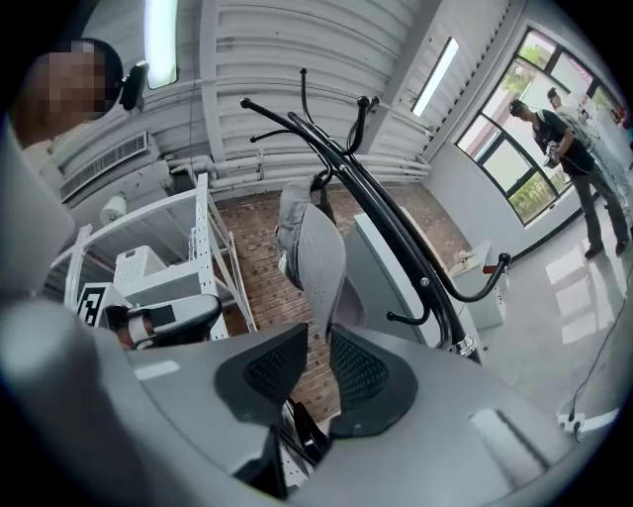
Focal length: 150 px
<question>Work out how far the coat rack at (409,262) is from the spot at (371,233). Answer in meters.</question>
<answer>0.636 m</answer>
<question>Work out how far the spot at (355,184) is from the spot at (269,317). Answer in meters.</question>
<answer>1.066 m</answer>
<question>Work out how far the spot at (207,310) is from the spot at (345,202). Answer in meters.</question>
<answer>1.908 m</answer>
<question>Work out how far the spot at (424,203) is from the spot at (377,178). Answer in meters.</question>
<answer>1.125 m</answer>
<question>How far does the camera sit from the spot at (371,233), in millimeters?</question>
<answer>814 mm</answer>
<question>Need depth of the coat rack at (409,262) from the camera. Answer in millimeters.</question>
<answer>210 mm</answer>
